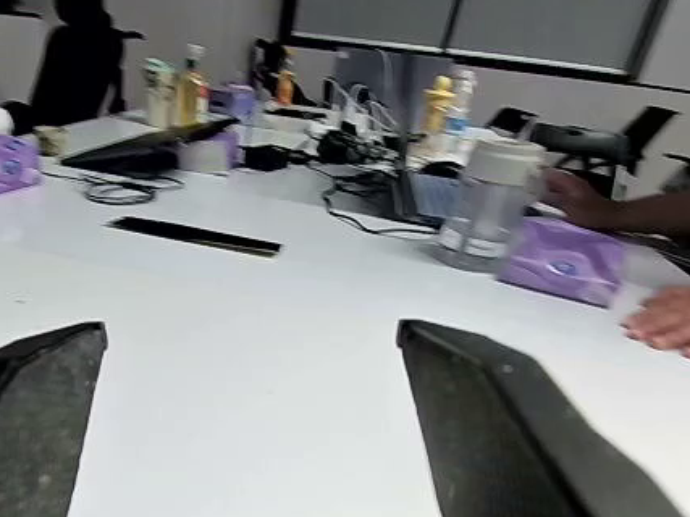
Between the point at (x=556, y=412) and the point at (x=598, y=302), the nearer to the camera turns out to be the point at (x=556, y=412).
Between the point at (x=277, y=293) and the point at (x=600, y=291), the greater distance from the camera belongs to the point at (x=600, y=291).
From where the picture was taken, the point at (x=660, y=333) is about 22.0 in away.
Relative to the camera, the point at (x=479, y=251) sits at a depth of 25.7 in.
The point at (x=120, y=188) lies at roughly 28.3 in from the camera.
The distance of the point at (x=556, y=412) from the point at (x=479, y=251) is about 23.7 in.
